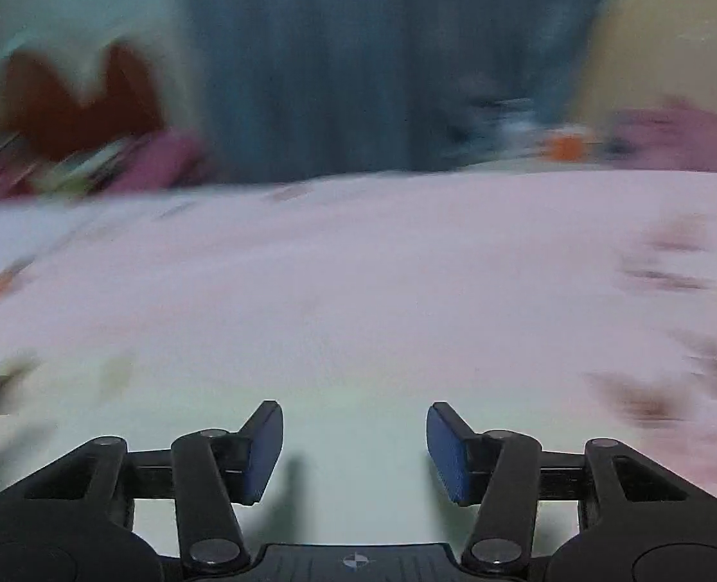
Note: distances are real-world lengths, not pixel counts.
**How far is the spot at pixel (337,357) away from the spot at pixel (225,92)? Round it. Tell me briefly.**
They're about 1.42 m apart.

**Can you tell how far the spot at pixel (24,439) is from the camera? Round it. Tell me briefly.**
Roughly 0.22 m.

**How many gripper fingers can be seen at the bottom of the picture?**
Two

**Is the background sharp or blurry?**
Blurry, as if from motion

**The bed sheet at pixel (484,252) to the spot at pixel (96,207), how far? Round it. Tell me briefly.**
I get 0.40 m.

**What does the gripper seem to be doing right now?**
Moving over a pale surface, holding nothing

